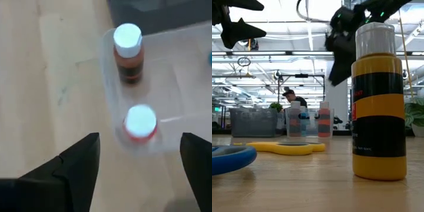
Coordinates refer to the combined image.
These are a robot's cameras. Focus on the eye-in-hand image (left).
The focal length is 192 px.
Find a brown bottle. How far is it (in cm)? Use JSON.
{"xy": [128, 45], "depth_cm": 16.8}
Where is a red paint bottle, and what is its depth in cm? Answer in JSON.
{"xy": [139, 123], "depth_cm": 15.1}
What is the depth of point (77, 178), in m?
0.07
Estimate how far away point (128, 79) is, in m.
0.23
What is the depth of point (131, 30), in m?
0.17
